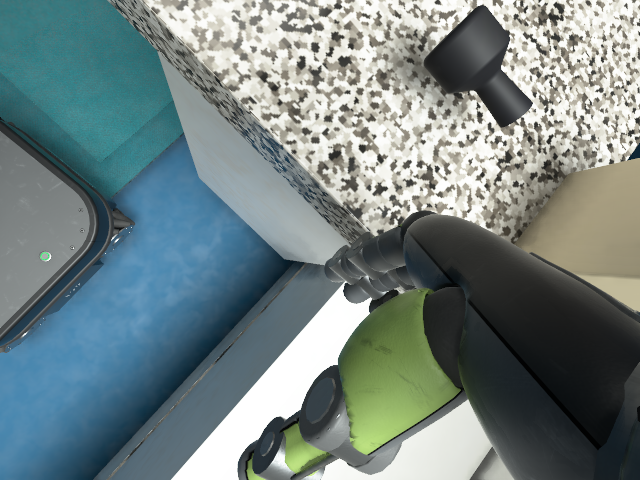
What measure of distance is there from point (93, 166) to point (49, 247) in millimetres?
309

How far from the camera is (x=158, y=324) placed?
3.291 ft

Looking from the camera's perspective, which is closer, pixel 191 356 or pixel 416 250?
pixel 416 250

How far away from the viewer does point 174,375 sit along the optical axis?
1.010 metres

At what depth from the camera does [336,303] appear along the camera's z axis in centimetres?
61.7

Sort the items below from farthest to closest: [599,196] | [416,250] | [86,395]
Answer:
[86,395]
[599,196]
[416,250]

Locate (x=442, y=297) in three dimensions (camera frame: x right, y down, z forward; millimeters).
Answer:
(30, 14, 88)

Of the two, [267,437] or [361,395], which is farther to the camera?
[267,437]

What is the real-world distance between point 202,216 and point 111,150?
28.6 cm

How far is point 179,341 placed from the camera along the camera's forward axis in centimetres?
101.6

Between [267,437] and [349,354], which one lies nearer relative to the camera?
[349,354]

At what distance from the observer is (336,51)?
0.754 ft

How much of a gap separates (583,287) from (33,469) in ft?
4.216

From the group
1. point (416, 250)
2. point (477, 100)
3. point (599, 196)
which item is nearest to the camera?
point (416, 250)

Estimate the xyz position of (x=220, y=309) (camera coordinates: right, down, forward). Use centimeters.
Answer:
(-28.8, 20.1, 104.7)

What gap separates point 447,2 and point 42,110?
1054 mm

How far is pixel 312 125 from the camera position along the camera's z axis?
0.224 metres

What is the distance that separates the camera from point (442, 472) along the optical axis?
3.158 feet

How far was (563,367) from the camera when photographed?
5.8 centimetres

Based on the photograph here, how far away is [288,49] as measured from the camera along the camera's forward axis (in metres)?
0.222

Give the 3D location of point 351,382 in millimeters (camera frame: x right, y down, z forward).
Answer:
(8, 37, 93)

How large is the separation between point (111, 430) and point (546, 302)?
118.9 cm

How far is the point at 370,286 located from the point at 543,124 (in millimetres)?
194
